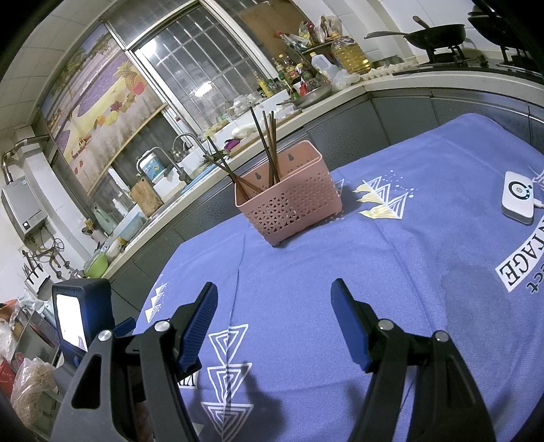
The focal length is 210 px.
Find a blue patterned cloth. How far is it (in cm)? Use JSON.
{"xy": [340, 272], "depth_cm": 27.2}
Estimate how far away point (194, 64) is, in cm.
112.3
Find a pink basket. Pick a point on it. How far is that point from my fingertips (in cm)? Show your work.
Where the fingertips would meet: pixel (276, 290), depth ≈ 12.9 cm
Pink basket: pixel (289, 203), depth ≈ 34.7 cm
Ahead = object depth − fingertip depth = 34.7 − 12.9 = 21.8 cm
Right of the fingertips ≈ 2.4 cm
Down from the fingertips ≈ -8.5 cm
Distance = √(ahead² + right² + down²) = √(21.8² + 2.4² + (-8.5)²) = 23.5 cm
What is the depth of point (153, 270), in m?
1.038
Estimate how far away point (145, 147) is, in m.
1.264
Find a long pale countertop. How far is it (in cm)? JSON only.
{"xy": [401, 83], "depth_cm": 50.1}
